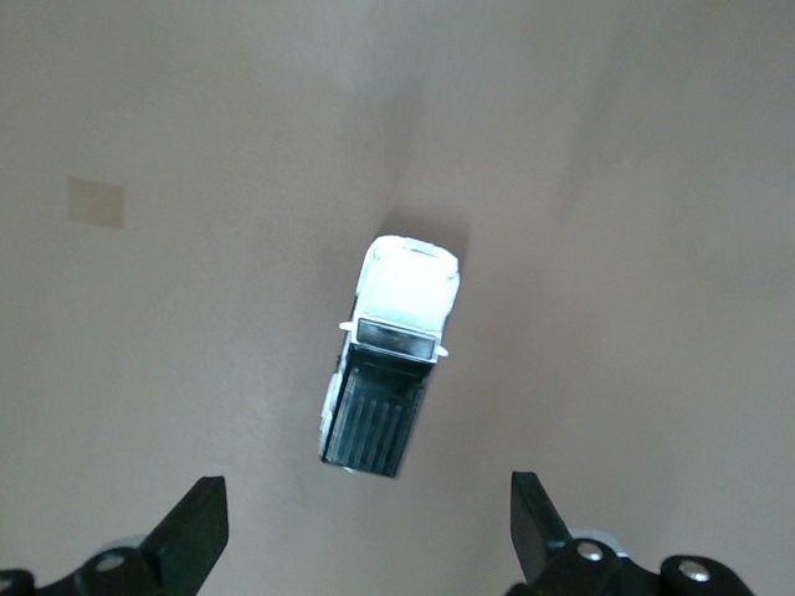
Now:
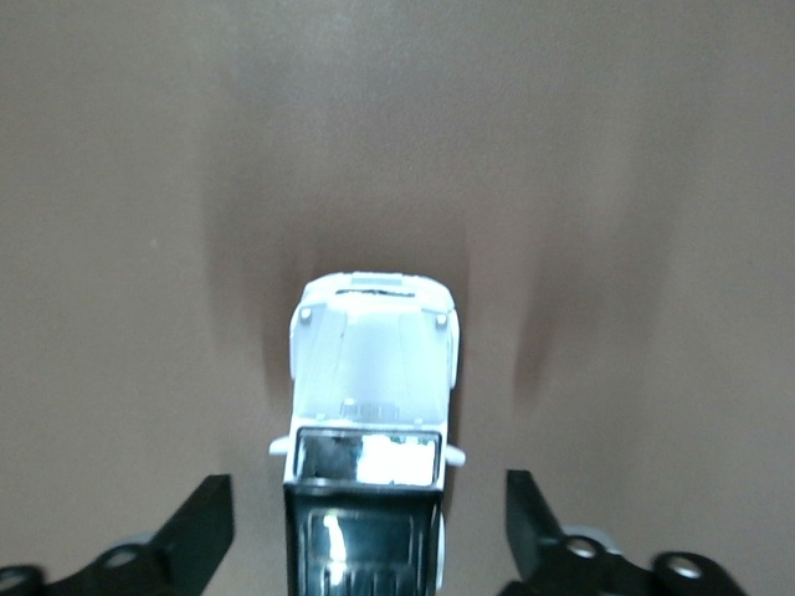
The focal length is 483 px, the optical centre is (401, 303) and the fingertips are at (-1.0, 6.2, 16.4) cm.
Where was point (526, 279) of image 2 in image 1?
[501, 266]
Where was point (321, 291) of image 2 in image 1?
[386, 243]
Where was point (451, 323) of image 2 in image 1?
[455, 278]
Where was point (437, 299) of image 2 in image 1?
[451, 263]
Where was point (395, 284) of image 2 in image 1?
[429, 249]
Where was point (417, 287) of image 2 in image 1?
[441, 253]
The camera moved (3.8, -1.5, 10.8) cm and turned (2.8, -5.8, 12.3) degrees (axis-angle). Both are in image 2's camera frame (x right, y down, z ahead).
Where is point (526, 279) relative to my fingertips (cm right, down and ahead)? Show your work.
In image 1: (501, 266)
Lens distortion: small
Corrected for the turn = (501, 266) rotated by (-2.8, 5.8, -12.3) degrees = (544, 263)
Shift in x = 544 - 526 = 18 px
Pixels from centre = 544 - 401 = 143 px
Depth = (focal length * move right - pixels from centre * move ahead) / shift = (483 * 3.8 - 143 * 10.8) / 18 = (1835.4 - 1544.4) / 18 = 291 / 18 = 16.2 cm
Right of the camera = (x - centre x) * depth / focal length = (526 - 401) * 16.2 / 483 = 4.2 cm
Down from the camera = (y - centre y) * depth / focal length = (279 - 303) * 16.2 / 483 = -0.8 cm
From the fingertips = (right, down, depth) - fingertips = (4.2, -0.8, 16.2) - (-1.0, 6.2, 16.4) = (5.2, -7.0, -0.2) cm
Would closing now pinch that exact spot? no
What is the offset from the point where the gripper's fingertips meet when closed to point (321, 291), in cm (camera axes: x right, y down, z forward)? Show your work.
In image 1: (386, 243)
Lens distortion: small
Corrected for the turn = (386, 243) rotated by (-2.8, 5.8, -12.3) degrees = (425, 266)
Shift in x = 425 - 321 = 104 px
Pixels from centre = 425 - 401 = 24 px
Depth = (focal length * move right - pixels from centre * move ahead) / shift = (483 * 3.8 - 24 * 10.8) / 104 = (1835.4 - 259.2) / 104 = 1576.2 / 104 = 15.2 cm
Right of the camera = (x - centre x) * depth / focal length = (321 - 401) * 15.2 / 483 = -2.5 cm
Down from the camera = (y - centre y) * depth / focal length = (291 - 303) * 15.2 / 483 = -0.4 cm
From the fingertips = (right, down, depth) - fingertips = (-2.5, -0.4, 15.2) - (-1.0, 6.2, 16.4) = (-1.5, -6.6, -1.2) cm
Would closing now pinch that exact spot? no
